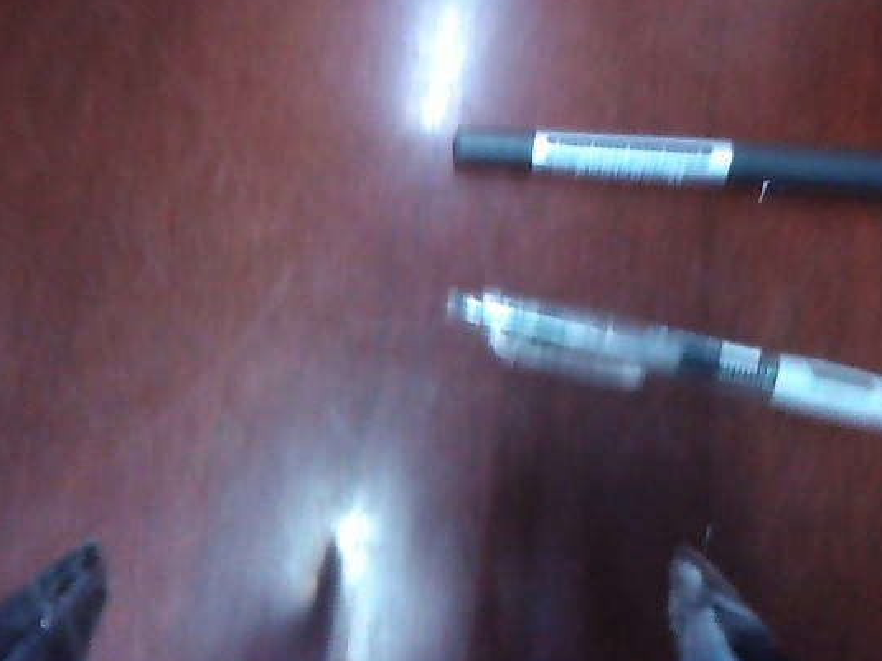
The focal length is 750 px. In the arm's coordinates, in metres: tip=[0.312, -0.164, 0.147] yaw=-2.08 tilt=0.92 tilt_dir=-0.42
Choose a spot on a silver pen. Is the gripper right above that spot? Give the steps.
Silver pen: pixel (579, 343)
Going straight down, the gripper lands at: (459, 595)
Gap right in the image ≈ 0.031 m
Gap up in the image ≈ 0.063 m
Image right, in the arm's axes = (cos(yaw), sin(yaw)) = (cos(-2.08), sin(-2.08)) = (-0.487, -0.873)
Image up, in the arm's axes = (-sin(yaw), cos(yaw)) = (0.873, -0.487)
Move = gap right × image right + gap up × image up = 0.031 × (-0.487, -0.873) + 0.063 × (0.873, -0.487) = (0.040, -0.058) m
Target = tip + move = (0.312, -0.164) + (0.040, -0.058) = (0.352, -0.222) m
Distance to move = √(0.040² + (-0.058)²) = 0.070 m
Lined up (within 0.02 m)? 0.070 ≥ 0.02, so no
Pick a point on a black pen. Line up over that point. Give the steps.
Black pen: pixel (619, 157)
Going straight down, the gripper lands at: (459, 595)
Gap right in the image ≈ 0.044 m
Gap up in the image ≈ 0.118 m
Image right, in the arm's axes = (cos(yaw), sin(yaw)) = (cos(-2.08), sin(-2.08)) = (-0.487, -0.873)
Image up, in the arm's axes = (-sin(yaw), cos(yaw)) = (0.873, -0.487)
Move = gap right × image right + gap up × image up = 0.044 × (-0.487, -0.873) + 0.118 × (0.873, -0.487) = (0.082, -0.096) m
Target = tip + move = (0.312, -0.164) + (0.082, -0.096) = (0.394, -0.260) m
Distance to move = √(0.082² + (-0.096)²) = 0.126 m
Lined up to begin with (within 0.02 m)? 0.126 ≥ 0.02, so no
